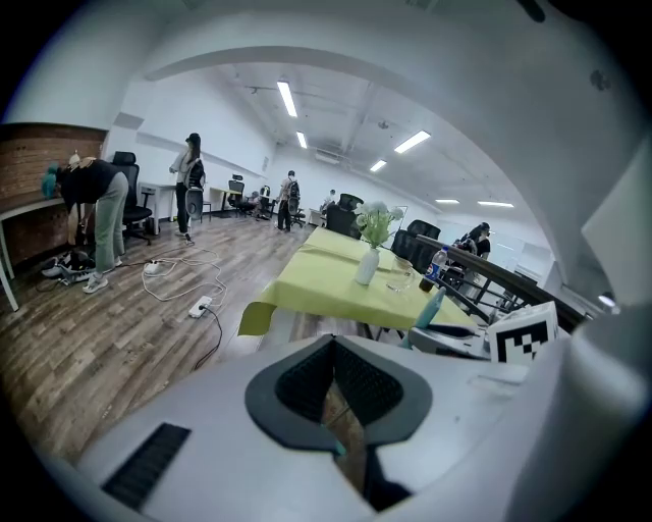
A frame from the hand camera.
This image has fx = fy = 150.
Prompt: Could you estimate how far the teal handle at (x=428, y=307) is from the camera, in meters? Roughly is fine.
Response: approximately 0.20 m

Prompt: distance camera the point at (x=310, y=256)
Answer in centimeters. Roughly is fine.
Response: approximately 61 cm

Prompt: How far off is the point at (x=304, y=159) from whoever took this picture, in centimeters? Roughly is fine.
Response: approximately 531 cm

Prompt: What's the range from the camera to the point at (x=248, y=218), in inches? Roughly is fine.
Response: approximately 171 in

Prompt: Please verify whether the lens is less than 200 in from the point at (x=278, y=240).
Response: yes

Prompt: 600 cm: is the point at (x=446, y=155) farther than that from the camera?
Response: no

